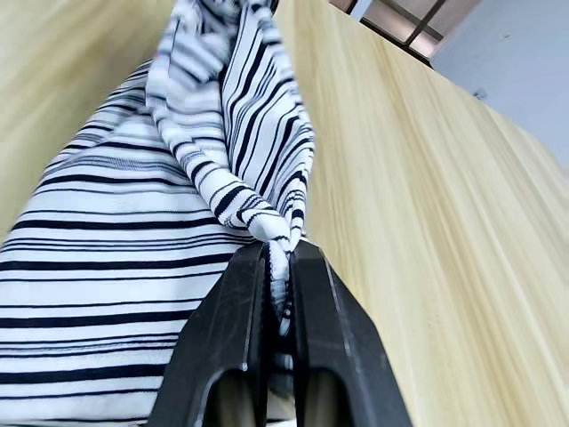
[request] How far back from the lens is the striped T-shirt at pixel (133,231)? Answer in a sentence.
[reply] In this image, the depth of the striped T-shirt at pixel (133,231) is roughly 12.8 centimetres.
[request] what depth is the point at (296,187) at
Answer in a sentence.
[reply] Seen from the camera, the point at (296,187) lies at a depth of 10.5 centimetres.
[request] I want to know how far the wooden table at pixel (418,222) is from the striped T-shirt at pixel (133,231). Answer in a sentence.
[reply] The distance separating the wooden table at pixel (418,222) and the striped T-shirt at pixel (133,231) is roughly 26.5 centimetres.
[request] Can you measure the point at (235,67) to the point at (311,68)? Answer in a sentence.
[reply] A straight line from the point at (235,67) to the point at (311,68) would be 22.2 centimetres long.
[request] how much farther is the point at (319,135) compared to the point at (235,67)
Answer in a sentence.
[reply] From the camera, the point at (319,135) is more distant than the point at (235,67) by 10.6 centimetres.
[request] What's the depth to the wooden table at pixel (418,222)? Answer in a sentence.
[reply] Measured from the camera, the wooden table at pixel (418,222) is 28.6 centimetres away.
[request] Pick the nearer of the point at (400,177) and the point at (106,241). Answer in a sentence.
[reply] Of the point at (400,177) and the point at (106,241), the one in front from the camera's view is the point at (106,241).
[request] Determine whether the point at (311,68) or the point at (35,193) is closer to the camera. Answer in a sentence.
[reply] Of the two, the point at (311,68) and the point at (35,193), the one nearest the camera is the point at (35,193).
